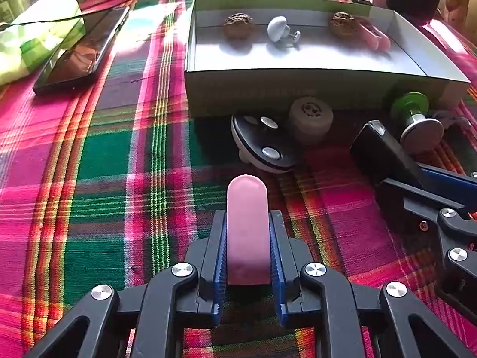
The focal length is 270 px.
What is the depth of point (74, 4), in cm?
25.6
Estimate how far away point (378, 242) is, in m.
0.12
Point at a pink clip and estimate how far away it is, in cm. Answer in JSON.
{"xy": [246, 224], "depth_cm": 10.4}
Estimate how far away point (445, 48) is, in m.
0.30
